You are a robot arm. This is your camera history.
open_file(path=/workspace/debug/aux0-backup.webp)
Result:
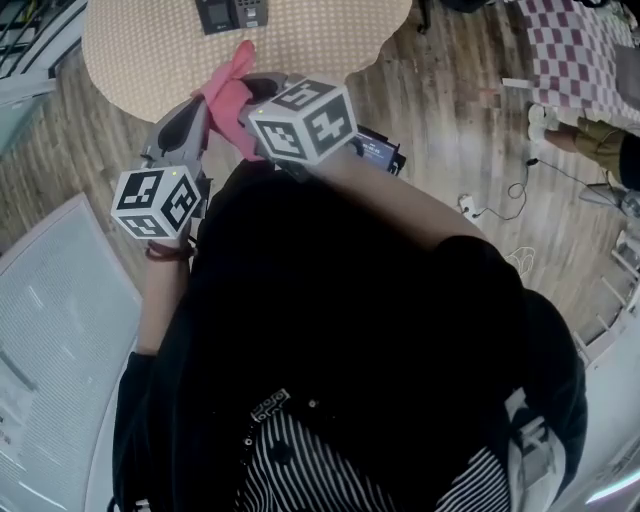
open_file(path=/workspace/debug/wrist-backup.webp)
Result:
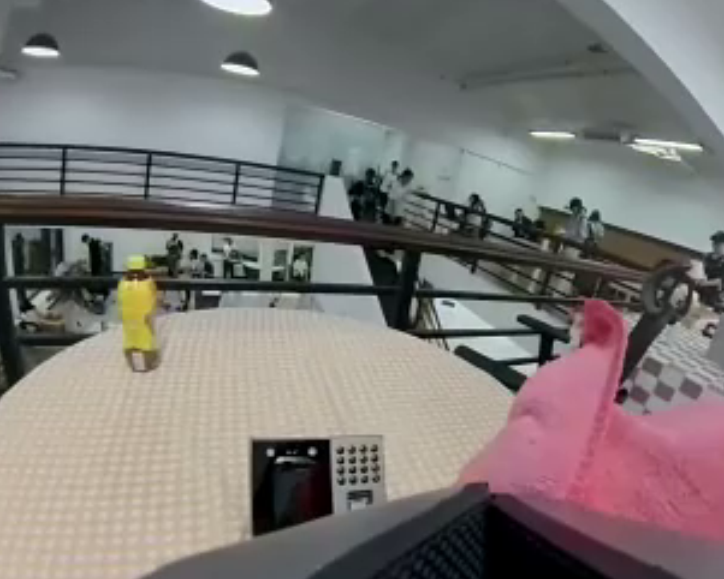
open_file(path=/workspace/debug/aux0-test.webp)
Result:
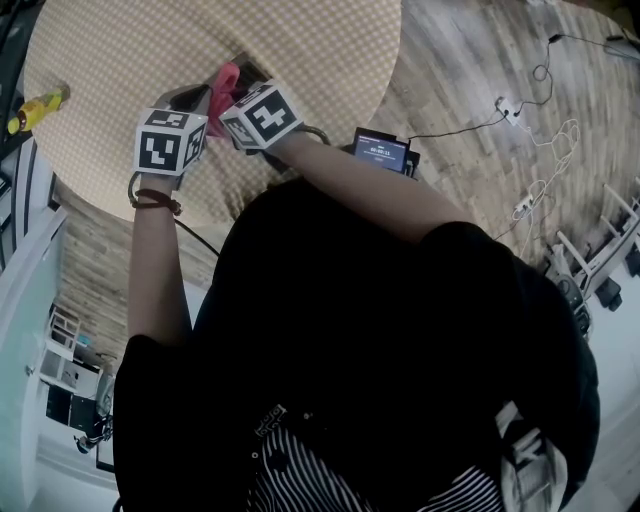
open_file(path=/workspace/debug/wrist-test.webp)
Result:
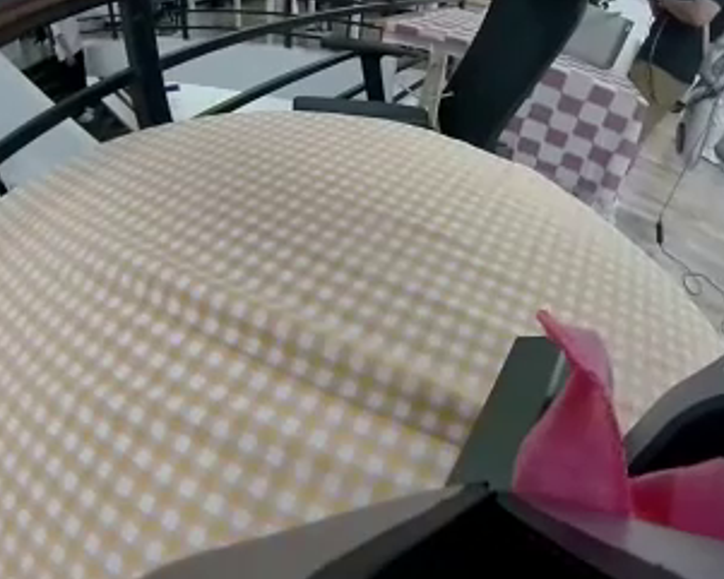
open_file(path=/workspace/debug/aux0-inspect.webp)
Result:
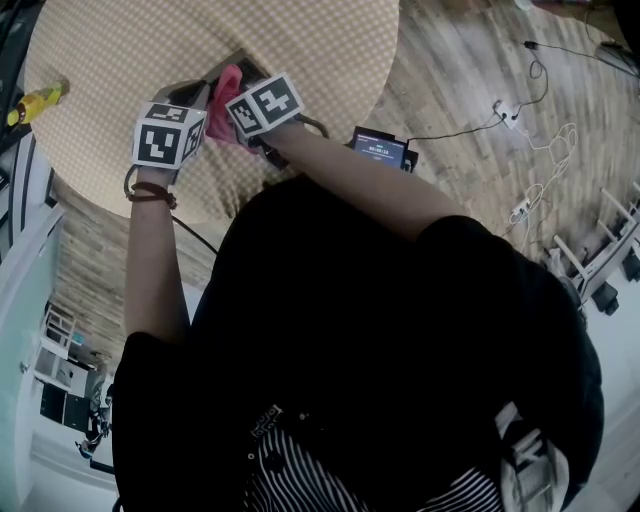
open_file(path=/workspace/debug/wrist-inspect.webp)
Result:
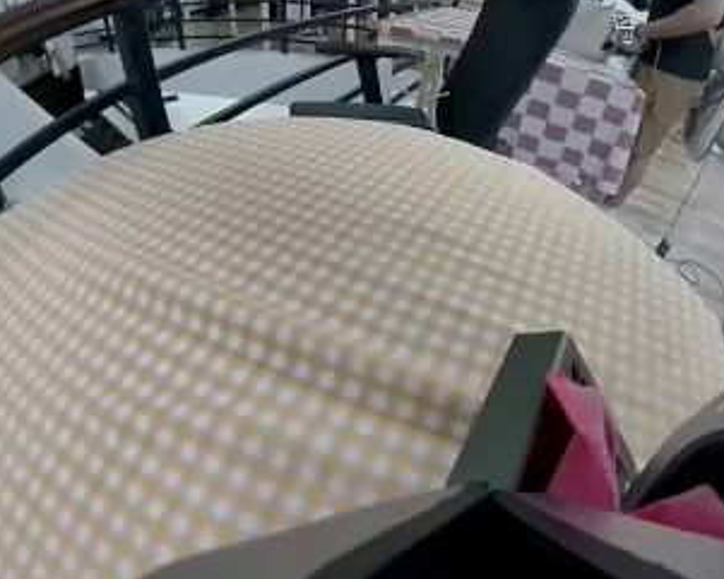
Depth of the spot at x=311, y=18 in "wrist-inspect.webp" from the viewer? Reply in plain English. That's 124 centimeters.
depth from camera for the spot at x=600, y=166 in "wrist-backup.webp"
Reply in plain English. The depth is 639 centimeters.
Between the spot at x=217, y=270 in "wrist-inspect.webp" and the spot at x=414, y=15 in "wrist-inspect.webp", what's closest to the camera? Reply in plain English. I'd say the spot at x=217, y=270 in "wrist-inspect.webp".
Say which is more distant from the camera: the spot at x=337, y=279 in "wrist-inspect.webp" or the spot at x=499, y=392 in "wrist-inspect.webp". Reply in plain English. The spot at x=337, y=279 in "wrist-inspect.webp" is the more distant one.
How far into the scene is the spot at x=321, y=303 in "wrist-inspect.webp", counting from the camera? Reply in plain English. Depth: 33 centimeters.
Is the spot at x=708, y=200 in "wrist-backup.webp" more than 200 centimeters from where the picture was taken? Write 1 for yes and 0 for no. 1
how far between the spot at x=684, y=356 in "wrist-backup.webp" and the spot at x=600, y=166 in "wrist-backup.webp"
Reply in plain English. Somewhere around 690 centimeters.
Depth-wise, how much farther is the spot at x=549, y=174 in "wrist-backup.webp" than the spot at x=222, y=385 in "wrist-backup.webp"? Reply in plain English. About 666 centimeters.
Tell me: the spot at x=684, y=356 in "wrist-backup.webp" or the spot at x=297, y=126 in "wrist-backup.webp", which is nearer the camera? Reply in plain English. The spot at x=684, y=356 in "wrist-backup.webp" is the nearer one.
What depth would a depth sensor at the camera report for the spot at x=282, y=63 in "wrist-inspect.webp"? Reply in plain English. Its depth is about 357 centimeters.
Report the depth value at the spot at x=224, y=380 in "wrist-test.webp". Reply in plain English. Approximately 28 centimeters.
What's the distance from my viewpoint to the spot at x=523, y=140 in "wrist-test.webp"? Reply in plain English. It's 132 centimeters away.
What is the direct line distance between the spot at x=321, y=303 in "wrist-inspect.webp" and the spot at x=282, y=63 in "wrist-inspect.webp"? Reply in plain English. That's roughly 407 centimeters.
